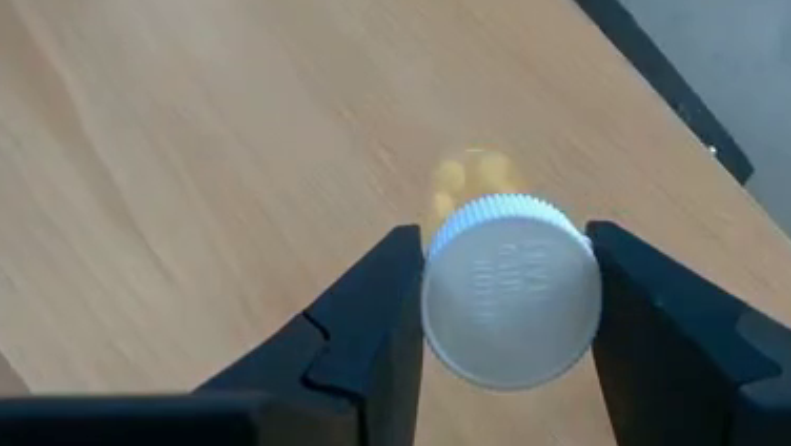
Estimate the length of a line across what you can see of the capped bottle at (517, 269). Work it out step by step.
Real size ≈ 2.4 cm
Edges: (423, 269), (598, 269)
Size in the image = 598 − 423 = 175 px
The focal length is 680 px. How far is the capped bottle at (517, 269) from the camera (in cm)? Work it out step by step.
Depth = focal length × real size / size in the image = 680 × 2.4 / 175 = 9.3 cm
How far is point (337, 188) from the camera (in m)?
0.204
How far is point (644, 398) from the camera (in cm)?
7.8
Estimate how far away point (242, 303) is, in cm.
19.7
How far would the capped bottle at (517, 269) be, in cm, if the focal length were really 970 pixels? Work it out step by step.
Depth = focal length × real size / size in the image = 970 × 2.4 / 175 = 13.3 cm
